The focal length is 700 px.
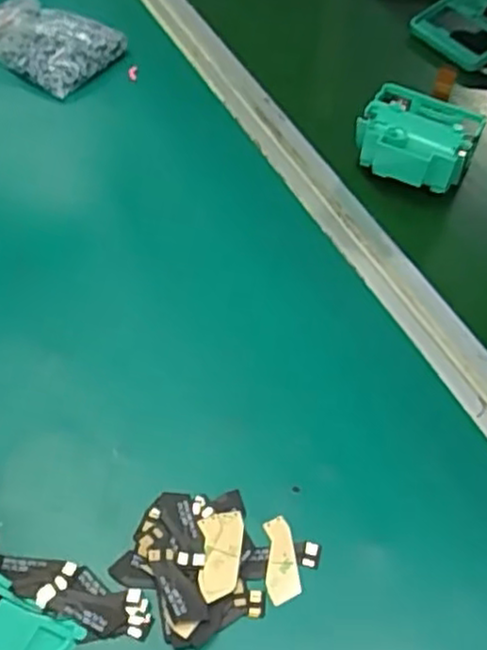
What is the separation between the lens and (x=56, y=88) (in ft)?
1.64

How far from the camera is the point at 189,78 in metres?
0.52

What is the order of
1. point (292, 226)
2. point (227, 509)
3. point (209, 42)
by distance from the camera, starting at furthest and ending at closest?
point (209, 42), point (292, 226), point (227, 509)

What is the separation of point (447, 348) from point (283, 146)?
0.20 metres

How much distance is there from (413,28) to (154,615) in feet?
1.69

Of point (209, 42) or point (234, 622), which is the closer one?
point (234, 622)

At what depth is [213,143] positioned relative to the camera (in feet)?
1.57

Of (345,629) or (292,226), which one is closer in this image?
(345,629)

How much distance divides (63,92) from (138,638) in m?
0.37

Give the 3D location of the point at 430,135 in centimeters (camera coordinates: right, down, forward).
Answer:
(12.0, -12.2, 45.0)

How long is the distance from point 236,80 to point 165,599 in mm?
388

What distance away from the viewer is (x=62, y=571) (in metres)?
0.29

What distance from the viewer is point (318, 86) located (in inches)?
35.64

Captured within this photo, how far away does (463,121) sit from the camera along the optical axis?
442 millimetres

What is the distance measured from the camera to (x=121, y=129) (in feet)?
1.62

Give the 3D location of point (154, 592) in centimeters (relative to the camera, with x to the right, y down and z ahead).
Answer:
(-3.6, 11.0, 28.3)

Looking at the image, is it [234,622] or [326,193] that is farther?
[326,193]

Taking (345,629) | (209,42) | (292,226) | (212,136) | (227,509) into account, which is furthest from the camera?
(209,42)

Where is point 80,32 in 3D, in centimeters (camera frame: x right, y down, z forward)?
(-11.5, -20.7, 51.3)

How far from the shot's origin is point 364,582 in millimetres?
288

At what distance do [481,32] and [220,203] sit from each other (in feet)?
0.97

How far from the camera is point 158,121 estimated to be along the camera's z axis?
1.627 ft

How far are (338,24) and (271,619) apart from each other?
0.67m
